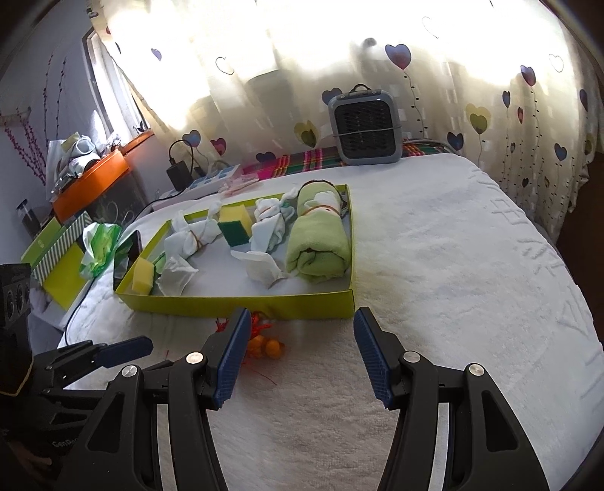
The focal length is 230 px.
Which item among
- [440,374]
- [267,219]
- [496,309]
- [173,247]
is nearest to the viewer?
[440,374]

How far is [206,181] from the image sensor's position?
1.614 ft

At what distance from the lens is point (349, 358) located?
14.6 centimetres

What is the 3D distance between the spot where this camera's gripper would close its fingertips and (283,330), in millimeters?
55

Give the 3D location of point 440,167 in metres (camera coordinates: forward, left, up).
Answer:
(0.298, -0.219, 0.135)

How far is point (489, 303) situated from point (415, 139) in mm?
470

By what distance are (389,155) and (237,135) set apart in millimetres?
347

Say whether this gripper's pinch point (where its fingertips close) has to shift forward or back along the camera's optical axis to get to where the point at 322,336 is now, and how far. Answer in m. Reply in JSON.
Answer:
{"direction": "forward", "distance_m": 0.035}

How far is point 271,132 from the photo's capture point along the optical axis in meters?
0.480

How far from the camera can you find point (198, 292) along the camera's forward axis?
0.228 meters

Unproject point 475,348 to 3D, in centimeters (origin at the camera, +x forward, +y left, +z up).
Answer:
(11.7, -12.2, -6.6)

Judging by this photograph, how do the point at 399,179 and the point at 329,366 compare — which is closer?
the point at 329,366

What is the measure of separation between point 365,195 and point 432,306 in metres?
0.177

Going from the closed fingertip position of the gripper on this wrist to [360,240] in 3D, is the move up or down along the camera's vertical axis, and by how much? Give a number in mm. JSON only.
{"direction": "up", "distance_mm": 50}

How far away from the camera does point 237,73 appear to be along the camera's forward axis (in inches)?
14.78

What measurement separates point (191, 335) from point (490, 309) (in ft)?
0.859

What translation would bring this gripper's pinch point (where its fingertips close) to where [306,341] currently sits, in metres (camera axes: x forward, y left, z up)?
(0.035, -0.003, -0.029)

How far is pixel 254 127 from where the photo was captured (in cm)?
46.6

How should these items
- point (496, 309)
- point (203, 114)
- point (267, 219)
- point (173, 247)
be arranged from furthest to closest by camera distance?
point (203, 114) → point (173, 247) → point (267, 219) → point (496, 309)

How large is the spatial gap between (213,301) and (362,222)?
0.173 m

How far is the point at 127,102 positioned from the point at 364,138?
780mm

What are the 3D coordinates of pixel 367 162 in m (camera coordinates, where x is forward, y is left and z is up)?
(0.369, -0.116, 0.156)

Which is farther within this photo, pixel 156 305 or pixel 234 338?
pixel 156 305

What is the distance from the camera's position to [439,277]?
170 millimetres

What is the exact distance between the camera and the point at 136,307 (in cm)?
22.6

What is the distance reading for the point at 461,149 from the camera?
1.280ft

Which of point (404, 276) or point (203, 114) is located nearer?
point (404, 276)
